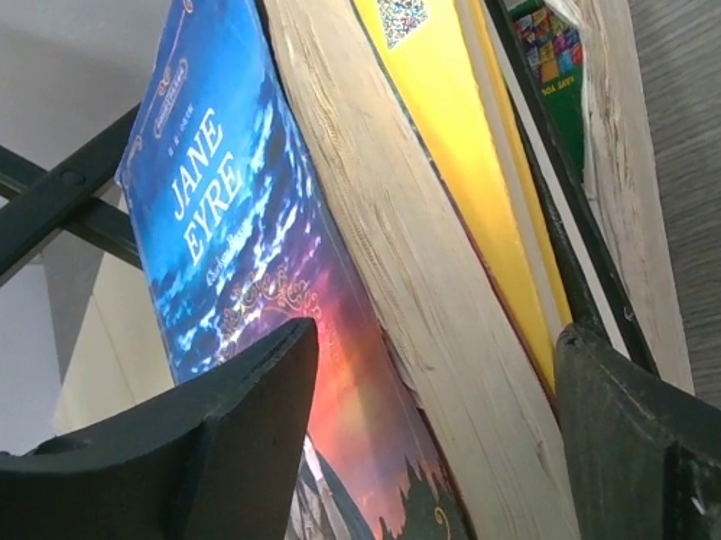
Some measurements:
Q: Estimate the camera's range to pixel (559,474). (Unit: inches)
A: 5.2 in
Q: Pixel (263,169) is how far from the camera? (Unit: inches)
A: 6.9 in
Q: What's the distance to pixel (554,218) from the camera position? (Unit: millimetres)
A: 158 mm
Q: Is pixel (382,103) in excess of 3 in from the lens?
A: yep
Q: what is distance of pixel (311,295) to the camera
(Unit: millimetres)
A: 160 mm
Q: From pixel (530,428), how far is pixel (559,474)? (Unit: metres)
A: 0.012 m
